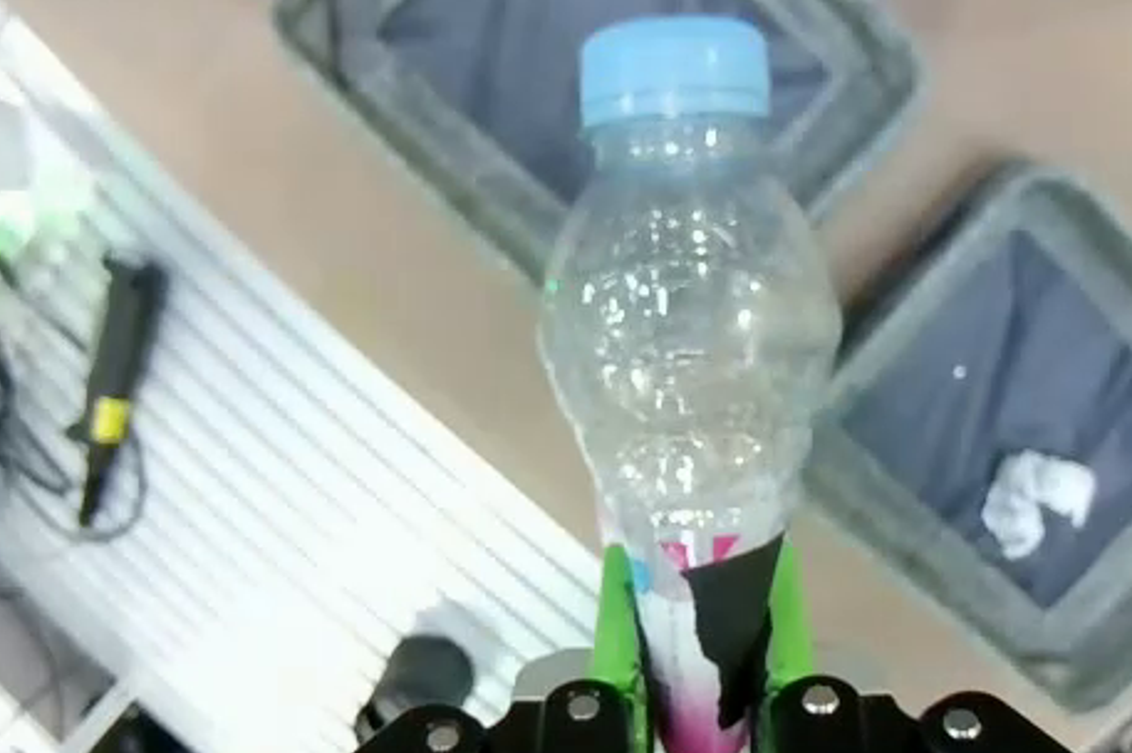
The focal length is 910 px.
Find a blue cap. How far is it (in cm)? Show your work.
Position in the image: (679, 65)
Opposite edges: (584, 75), (767, 62)
Apparent size = sqrt((767 - 584)**2 + (75 - 62)**2) = 183 px
True size ~ 2.9 cm
Distance from the camera = focal length * true size / apparent size = 910 * 2.9 / 183 = 14.4 cm
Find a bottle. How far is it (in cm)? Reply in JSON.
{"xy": [692, 323], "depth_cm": 13.1}
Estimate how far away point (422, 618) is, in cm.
70.9
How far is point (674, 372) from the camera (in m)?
0.131
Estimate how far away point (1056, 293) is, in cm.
50.5
